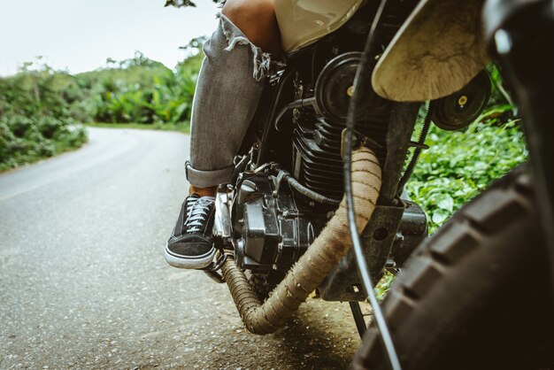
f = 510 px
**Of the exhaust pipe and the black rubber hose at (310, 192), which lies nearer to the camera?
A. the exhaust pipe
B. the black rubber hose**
A

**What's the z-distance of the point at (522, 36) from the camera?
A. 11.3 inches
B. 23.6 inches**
B

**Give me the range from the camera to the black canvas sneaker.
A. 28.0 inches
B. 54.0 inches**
B

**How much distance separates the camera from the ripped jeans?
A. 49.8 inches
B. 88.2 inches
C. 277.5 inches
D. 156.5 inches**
A

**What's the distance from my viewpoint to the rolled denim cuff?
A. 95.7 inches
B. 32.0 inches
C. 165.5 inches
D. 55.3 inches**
D

